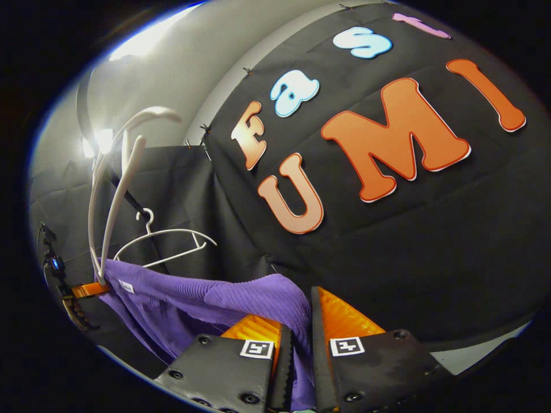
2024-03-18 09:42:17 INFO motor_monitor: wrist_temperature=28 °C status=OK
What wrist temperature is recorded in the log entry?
The recorded wrist temperature is 28 °C.
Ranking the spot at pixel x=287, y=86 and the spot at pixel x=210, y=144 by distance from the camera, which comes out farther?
The spot at pixel x=210, y=144
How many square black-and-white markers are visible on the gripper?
Two markers
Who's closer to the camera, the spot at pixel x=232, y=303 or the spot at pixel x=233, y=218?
The spot at pixel x=232, y=303
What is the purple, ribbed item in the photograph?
It is a purple garment made of ribbed fabric.
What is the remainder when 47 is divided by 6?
The remainder is 5.
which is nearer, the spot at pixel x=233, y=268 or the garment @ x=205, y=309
The garment @ x=205, y=309
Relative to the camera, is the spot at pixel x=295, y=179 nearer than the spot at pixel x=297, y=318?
No
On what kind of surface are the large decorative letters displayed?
A black fabric backdrop
